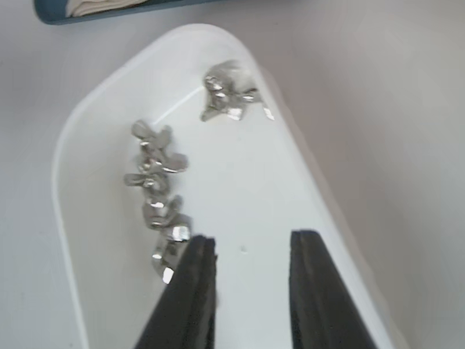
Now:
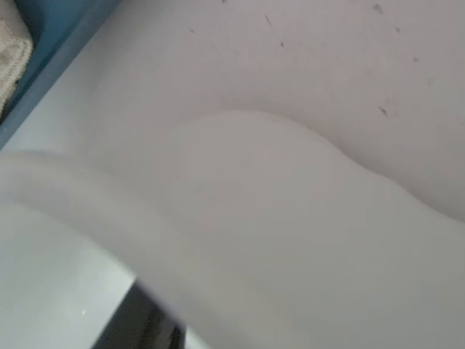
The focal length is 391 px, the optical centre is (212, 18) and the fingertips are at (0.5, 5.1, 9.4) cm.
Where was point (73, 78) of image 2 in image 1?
[198, 8]
